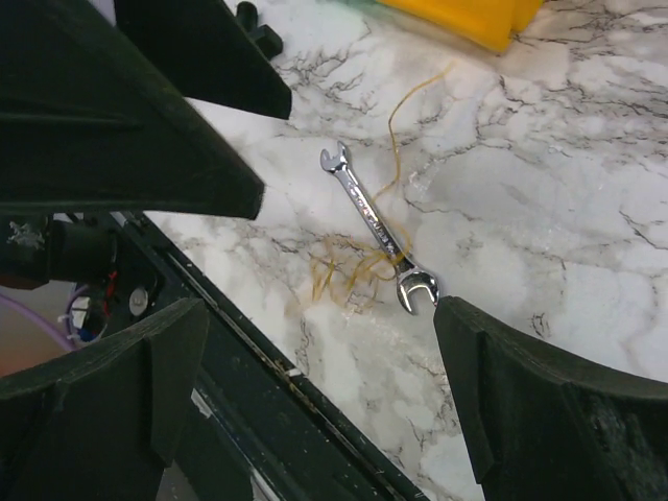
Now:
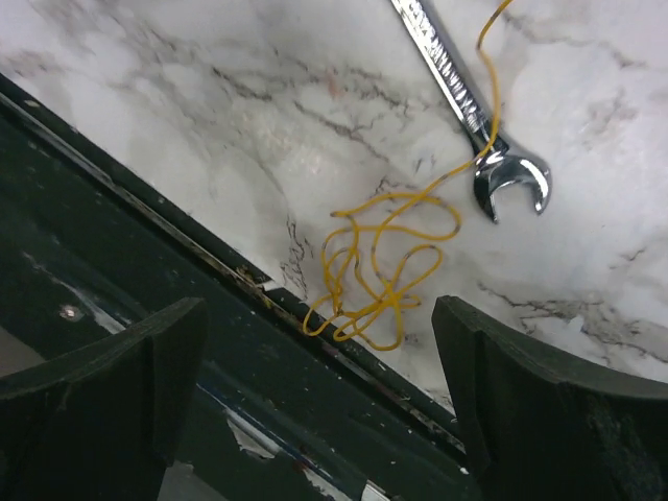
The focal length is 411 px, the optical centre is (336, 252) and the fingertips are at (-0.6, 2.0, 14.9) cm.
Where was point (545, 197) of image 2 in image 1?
[438, 297]
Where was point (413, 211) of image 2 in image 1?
[369, 311]
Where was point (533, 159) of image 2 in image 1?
[430, 273]
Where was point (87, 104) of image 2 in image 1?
[212, 261]
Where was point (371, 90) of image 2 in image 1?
[345, 243]
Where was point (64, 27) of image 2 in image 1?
[211, 225]
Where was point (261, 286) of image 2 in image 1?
[288, 373]
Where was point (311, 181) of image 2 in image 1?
[314, 296]
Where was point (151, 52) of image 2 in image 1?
[245, 233]
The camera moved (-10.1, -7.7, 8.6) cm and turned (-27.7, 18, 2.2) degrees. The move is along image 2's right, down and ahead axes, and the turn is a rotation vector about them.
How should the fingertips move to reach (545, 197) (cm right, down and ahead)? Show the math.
Match in image 1: (438, 297)
Lens distortion: small
With the camera's turn undone = (438, 297) rotated by (27.7, -18, -2.2) degrees = (304, 89)
Shift in x = 304 − 545 = -241 px
Pixels from centre = 304 − 336 = -32 px
Depth = (focal length × move right − pixels from centre × move ahead) ÷ shift = (411 × (-10.1) − (-32) × 8.6) ÷ (-241) = (-4151.1 − (-275.2)) ÷ (-241) = -3875.9 ÷ (-241) = 16.1 cm
Right of the camera = (x − centre x) × depth ÷ focal length = (545 − 336) × 16.1 ÷ 411 = 8.2 cm
Down from the camera = (y − centre y) × depth ÷ focal length = (197 − 252) × 16.1 ÷ 411 = -2.2 cm
Offset = (right, down, depth) − fingertips = (8.2, -2.2, 16.1) − (-0.6, 2.0, 14.9) = (8.8, -4.2, 1.2) cm
Is that point where the fingertips would close? no
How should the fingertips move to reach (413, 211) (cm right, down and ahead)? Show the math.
Match in image 1: (369, 311)
Lens distortion: small
With the camera's turn undone = (369, 311) rotated by (27.7, -18, -2.2) degrees = (232, 105)
Shift in x = 232 − 413 = -181 px
Pixels from centre = 232 − 336 = -104 px
Depth = (focal length × move right − pixels from centre × move ahead) ÷ shift = (411 × (-10.1) − (-104) × 8.6) ÷ (-181) = (-4151.1 − (-894.4)) ÷ (-181) = -3256.7 ÷ (-181) = 18.0 cm
Right of the camera = (x − centre x) × depth ÷ focal length = (413 − 336) × 18.0 ÷ 411 = 3.4 cm
Down from the camera = (y − centre y) × depth ÷ focal length = (211 − 252) × 18.0 ÷ 411 = -1.8 cm
Offset = (right, down, depth) − fingertips = (3.4, -1.8, 18.0) − (-0.6, 2.0, 14.9) = (4.0, -3.8, 3.1) cm
Is that point where the fingertips would close? no
